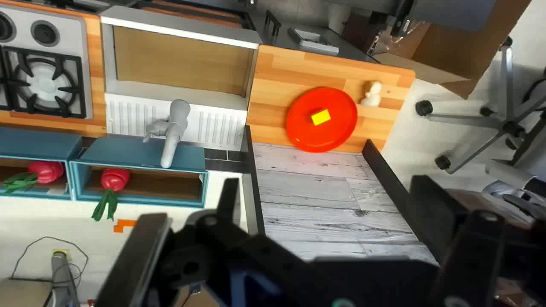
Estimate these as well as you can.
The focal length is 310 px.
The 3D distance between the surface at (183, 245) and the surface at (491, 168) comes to 1.475 metres.
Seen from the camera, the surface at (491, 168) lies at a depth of 1.266 metres.
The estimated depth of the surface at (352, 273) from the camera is 0.090 metres.
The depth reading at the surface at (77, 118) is 0.709 metres.
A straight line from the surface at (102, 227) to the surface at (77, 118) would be 1.174 metres long.
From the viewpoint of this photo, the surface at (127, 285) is 0.083 metres away.
